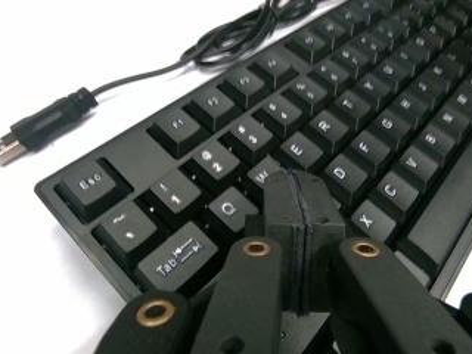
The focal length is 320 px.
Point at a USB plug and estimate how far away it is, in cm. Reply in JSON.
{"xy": [42, 127], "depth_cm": 13.3}
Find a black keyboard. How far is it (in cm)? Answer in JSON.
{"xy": [390, 101], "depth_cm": 15.9}
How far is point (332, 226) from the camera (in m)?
0.07
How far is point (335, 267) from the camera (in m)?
0.07
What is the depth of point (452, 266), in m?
0.12
